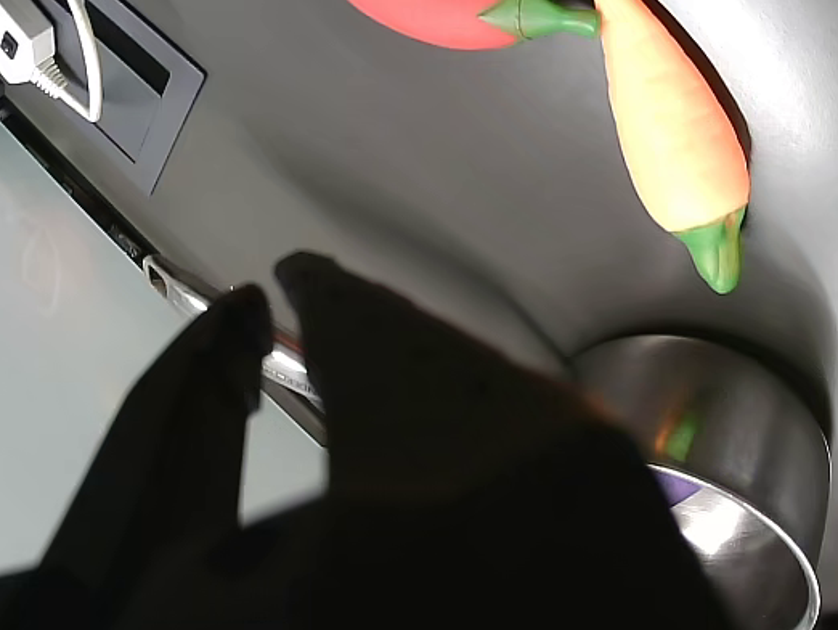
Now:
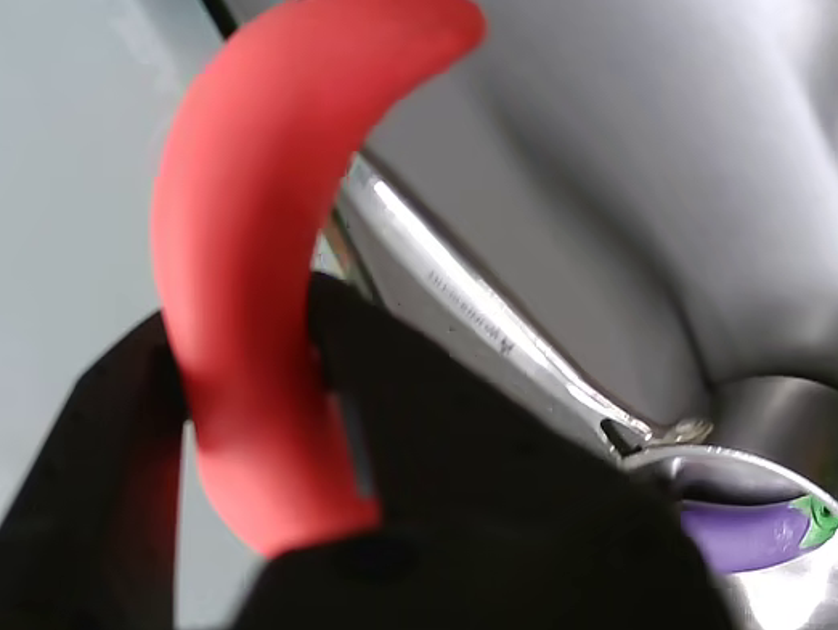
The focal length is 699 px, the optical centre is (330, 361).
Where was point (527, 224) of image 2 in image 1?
[351, 263]
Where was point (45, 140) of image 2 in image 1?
out of view
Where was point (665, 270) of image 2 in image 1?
[485, 272]
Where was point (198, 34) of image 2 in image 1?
[18, 171]
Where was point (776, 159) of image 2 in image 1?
[549, 145]
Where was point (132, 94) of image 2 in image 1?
out of view
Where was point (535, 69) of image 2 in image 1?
[304, 127]
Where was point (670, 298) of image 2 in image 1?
[499, 294]
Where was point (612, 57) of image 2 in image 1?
[365, 96]
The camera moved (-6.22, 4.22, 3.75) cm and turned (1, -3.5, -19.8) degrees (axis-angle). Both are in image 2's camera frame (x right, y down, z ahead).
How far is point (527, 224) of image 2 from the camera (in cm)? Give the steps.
Same point in image 1: (351, 263)
Lens distortion: too large to triangulate
Depth by eye ≈ 41.1 cm
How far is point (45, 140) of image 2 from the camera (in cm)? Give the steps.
Same point in image 1: out of view, so can't triangulate
Depth by eye ≈ 47.8 cm
